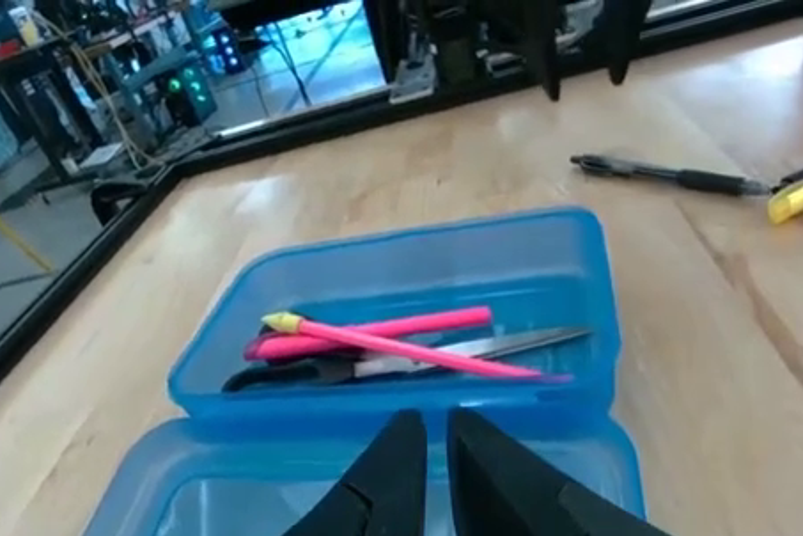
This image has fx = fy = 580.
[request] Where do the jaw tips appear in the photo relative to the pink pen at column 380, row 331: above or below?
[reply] In the photo, the jaw tips are below the pink pen at column 380, row 331.
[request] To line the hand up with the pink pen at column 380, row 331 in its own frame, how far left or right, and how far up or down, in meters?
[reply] Move the gripper 0.008 m left and 0.053 m down.
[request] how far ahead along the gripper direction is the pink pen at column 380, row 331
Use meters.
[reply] About 0.195 m along the axis.
